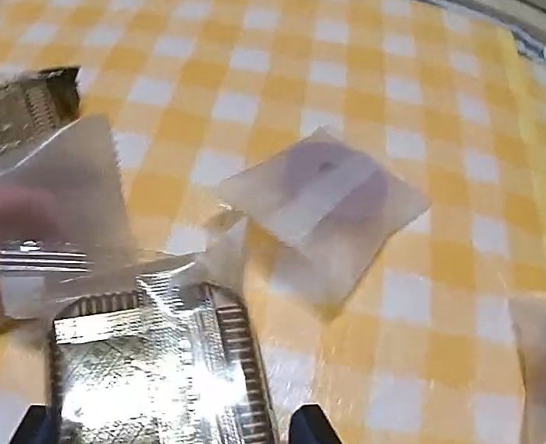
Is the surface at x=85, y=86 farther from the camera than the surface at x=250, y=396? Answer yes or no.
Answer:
Yes
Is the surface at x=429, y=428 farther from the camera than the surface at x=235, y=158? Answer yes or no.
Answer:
No
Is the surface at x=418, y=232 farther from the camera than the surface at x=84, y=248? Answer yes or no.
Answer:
Yes
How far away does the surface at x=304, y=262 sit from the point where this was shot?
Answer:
~166mm
